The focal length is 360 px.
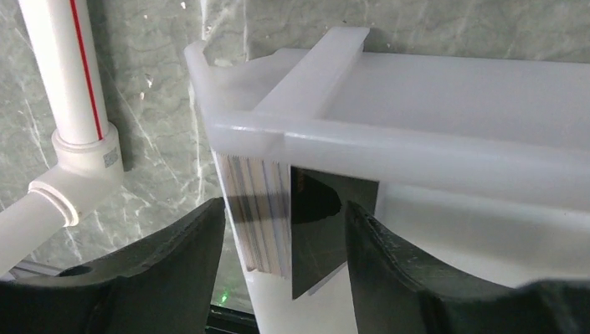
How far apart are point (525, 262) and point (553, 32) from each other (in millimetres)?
113

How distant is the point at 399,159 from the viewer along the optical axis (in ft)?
0.24

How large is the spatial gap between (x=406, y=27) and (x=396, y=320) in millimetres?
104

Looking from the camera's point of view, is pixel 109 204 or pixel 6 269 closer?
pixel 6 269

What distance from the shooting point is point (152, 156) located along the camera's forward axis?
227 millimetres

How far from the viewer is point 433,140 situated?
0.07 metres

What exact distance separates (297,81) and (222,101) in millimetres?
22

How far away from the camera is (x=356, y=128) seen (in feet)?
0.25

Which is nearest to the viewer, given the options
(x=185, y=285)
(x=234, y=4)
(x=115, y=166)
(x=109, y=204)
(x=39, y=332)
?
(x=39, y=332)

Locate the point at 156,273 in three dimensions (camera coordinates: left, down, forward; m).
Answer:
(0.031, 0.023, 0.080)

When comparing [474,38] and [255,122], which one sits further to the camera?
[474,38]

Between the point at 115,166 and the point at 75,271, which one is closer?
the point at 75,271

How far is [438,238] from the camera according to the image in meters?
0.19

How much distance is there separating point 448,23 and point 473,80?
29 millimetres

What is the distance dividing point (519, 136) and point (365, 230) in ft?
0.16

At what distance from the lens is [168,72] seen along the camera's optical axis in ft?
0.60

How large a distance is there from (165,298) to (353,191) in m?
0.08

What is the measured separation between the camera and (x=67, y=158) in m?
0.20

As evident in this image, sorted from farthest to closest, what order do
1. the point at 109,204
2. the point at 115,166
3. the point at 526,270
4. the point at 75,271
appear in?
the point at 109,204 → the point at 115,166 → the point at 526,270 → the point at 75,271

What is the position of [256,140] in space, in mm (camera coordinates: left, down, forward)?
(9, -6, 82)

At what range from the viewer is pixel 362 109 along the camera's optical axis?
0.309 feet

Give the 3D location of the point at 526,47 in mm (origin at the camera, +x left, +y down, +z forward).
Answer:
(-80, -41, 122)

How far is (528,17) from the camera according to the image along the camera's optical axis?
0.383 feet
